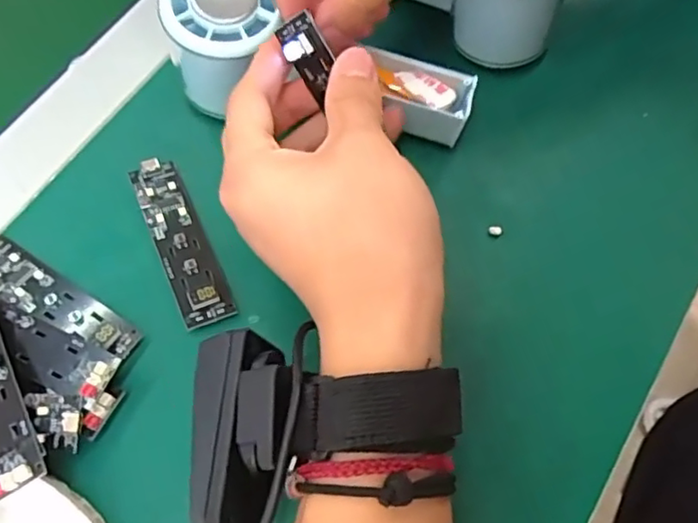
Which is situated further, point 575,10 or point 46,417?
point 575,10

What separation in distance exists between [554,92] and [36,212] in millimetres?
278

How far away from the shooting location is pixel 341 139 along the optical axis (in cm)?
22.5

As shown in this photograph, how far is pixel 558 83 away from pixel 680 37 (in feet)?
0.271

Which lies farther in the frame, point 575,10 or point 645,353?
point 575,10

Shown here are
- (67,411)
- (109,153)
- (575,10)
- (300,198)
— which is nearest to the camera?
(300,198)

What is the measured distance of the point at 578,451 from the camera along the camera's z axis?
266 mm

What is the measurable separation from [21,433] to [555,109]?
297mm

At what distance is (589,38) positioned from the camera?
1.151 feet

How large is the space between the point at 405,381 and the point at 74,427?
144 millimetres

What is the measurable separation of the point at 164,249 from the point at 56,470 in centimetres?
10.6

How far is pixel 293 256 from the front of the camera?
0.215 meters

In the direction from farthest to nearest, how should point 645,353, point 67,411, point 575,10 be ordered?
point 575,10 → point 645,353 → point 67,411

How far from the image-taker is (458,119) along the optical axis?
29.4 cm

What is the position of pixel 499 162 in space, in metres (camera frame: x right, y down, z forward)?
(0.077, -0.051, 0.312)

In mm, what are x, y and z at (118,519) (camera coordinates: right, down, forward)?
(-95, 107, 254)

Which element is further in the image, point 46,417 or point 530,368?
point 530,368

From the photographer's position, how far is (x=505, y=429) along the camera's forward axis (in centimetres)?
27.3

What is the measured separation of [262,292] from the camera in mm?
292

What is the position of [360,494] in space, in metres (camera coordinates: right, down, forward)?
(0.003, 0.072, 0.189)

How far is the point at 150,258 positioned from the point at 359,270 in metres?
0.129

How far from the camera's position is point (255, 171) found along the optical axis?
0.222 metres

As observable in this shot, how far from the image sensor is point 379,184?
21.4cm
